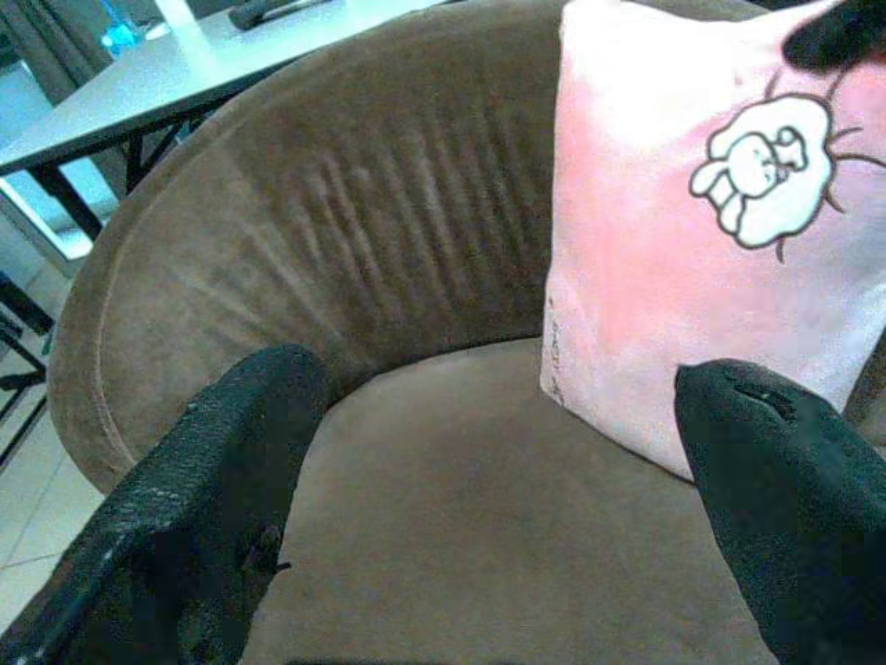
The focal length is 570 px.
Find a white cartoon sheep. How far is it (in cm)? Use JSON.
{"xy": [764, 164], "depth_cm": 34.8}
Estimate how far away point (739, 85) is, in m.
0.350
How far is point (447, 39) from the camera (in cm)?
60.9
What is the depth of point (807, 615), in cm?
6.8
